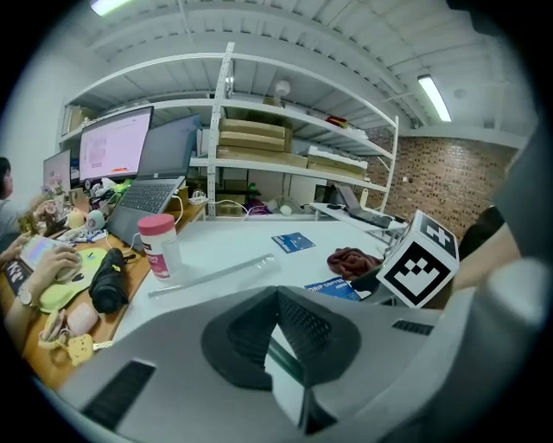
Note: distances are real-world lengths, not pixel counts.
[request] Compute the norm of the vector from the spot at pixel (254, 219) to the spot at pixel (359, 218).
[reply] 33.3 inches
[request] What's the spatial distance between the spot at pixel (158, 189) and the spot at pixel (333, 162)?
[reply] 54.8 inches
[request] What's the as-the-crow-flies distance from the spot at pixel (197, 228) to the spot at pixel (160, 271)?
[reply] 10.2 inches
